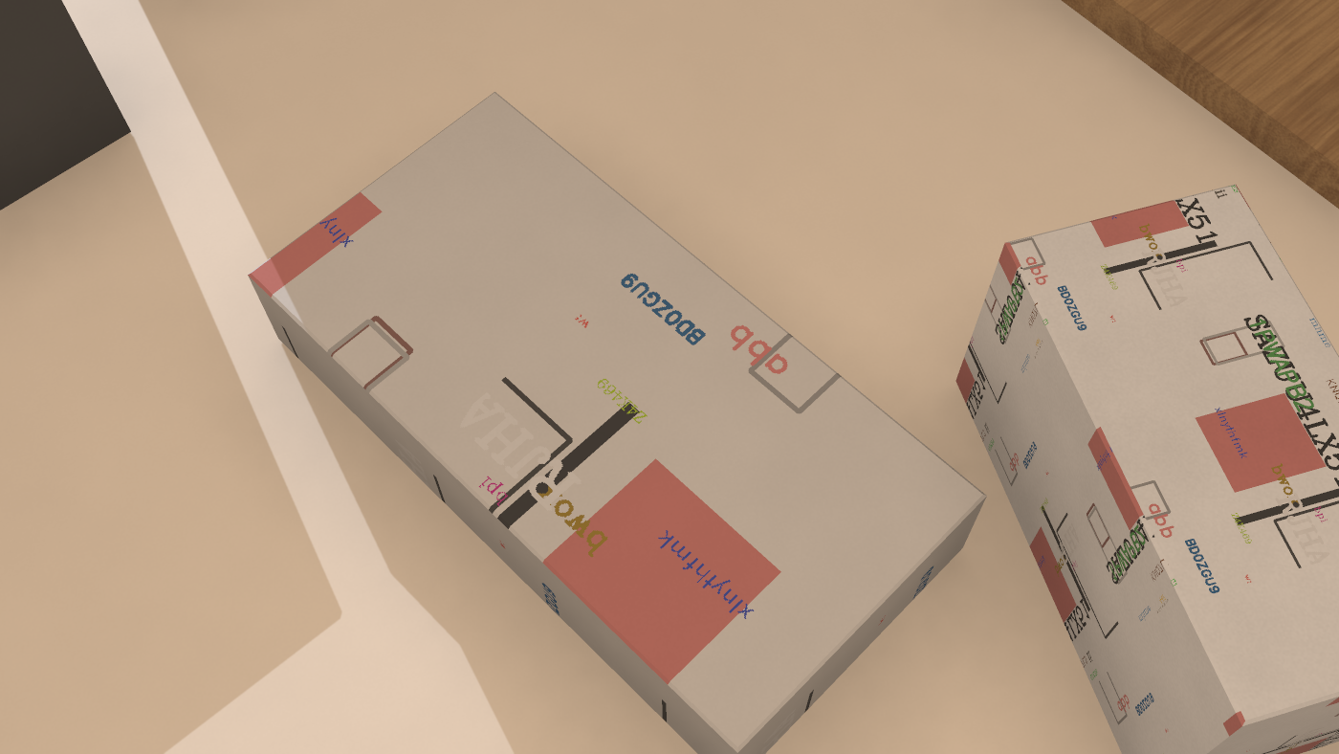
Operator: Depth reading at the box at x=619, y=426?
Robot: 367 mm.
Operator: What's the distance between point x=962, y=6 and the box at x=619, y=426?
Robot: 214 mm.
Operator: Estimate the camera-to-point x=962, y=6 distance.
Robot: 484 mm.
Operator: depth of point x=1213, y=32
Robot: 459 mm.
